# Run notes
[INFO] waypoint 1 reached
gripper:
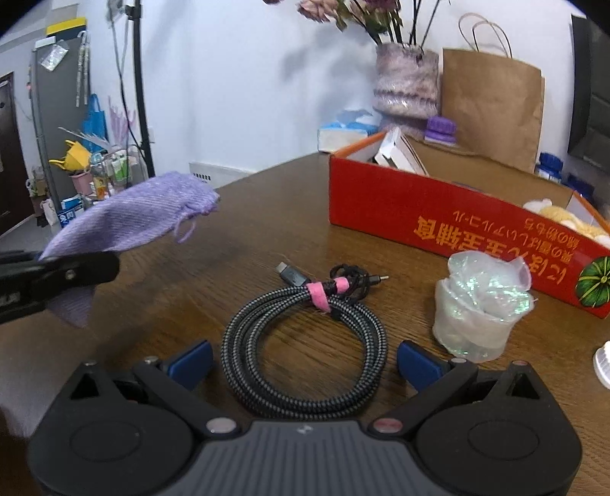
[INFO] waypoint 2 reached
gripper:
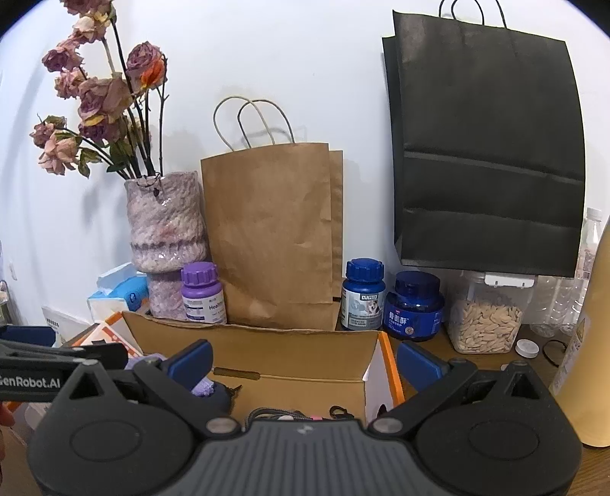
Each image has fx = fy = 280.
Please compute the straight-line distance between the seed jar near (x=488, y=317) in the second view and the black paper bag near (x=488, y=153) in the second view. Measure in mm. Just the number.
202
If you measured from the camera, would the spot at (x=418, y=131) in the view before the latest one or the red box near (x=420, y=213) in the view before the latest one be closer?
red box near (x=420, y=213) in the view before the latest one
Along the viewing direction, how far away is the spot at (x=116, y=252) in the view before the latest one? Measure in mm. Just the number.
143
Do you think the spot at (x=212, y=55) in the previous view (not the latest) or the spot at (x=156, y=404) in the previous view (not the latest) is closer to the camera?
spot at (x=156, y=404) in the previous view (not the latest)
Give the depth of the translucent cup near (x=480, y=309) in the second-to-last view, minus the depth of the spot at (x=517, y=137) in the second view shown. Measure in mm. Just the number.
-102
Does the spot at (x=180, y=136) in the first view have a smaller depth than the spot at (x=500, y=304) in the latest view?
no
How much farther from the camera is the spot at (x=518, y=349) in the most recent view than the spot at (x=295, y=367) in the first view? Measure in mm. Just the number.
166
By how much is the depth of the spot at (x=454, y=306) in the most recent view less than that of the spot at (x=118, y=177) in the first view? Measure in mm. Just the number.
839
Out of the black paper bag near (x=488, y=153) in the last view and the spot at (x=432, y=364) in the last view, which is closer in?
spot at (x=432, y=364) in the last view
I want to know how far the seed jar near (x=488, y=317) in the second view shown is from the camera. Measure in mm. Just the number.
307
